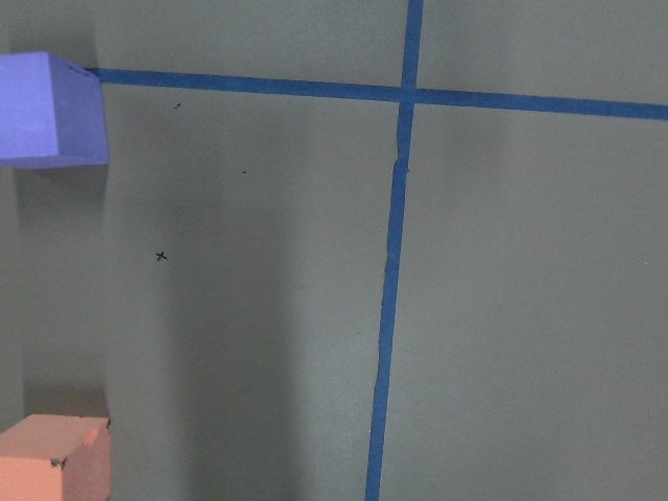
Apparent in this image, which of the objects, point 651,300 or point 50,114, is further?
point 651,300

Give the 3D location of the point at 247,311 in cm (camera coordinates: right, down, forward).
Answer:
(-6.3, 4.5, 34.8)

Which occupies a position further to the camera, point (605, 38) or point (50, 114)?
point (605, 38)

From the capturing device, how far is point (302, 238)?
0.34 metres

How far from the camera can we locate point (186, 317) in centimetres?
35.0

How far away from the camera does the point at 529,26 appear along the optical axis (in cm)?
32.5

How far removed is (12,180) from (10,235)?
1.57 inches

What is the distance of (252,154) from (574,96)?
225 millimetres

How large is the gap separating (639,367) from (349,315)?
0.21m

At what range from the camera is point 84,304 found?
35.1cm

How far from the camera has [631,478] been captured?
0.35 meters

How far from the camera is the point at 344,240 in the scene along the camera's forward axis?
13.45 inches

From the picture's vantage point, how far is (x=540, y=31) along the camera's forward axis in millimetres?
325

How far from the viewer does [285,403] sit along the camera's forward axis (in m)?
0.35

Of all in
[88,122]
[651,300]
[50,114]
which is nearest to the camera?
[50,114]

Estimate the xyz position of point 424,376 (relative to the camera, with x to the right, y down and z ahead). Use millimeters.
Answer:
(64, 92, 349)

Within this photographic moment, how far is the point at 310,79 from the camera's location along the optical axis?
1.090 feet

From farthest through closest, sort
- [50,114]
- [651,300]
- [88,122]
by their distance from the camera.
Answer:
[651,300] > [88,122] > [50,114]

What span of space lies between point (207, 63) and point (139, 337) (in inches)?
7.94

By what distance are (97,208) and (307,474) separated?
247 millimetres

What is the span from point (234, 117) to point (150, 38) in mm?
79

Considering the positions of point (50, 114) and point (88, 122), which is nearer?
point (50, 114)

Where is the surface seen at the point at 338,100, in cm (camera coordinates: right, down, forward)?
(0.2, -10.2, 33.3)
